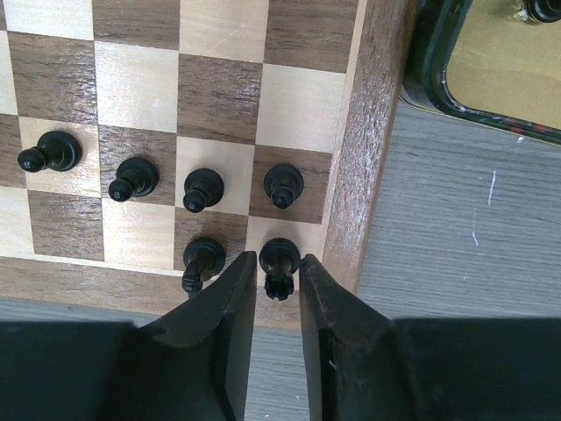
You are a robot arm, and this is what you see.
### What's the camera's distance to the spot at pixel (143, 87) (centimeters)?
about 14.2 cm

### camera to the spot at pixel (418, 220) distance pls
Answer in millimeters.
about 185 mm

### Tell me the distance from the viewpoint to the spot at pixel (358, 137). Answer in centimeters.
about 14.7 cm

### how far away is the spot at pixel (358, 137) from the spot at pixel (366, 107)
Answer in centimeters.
about 1.1 cm

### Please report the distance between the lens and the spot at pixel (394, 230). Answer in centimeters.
about 18.7 cm

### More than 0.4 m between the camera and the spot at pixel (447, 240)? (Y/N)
N

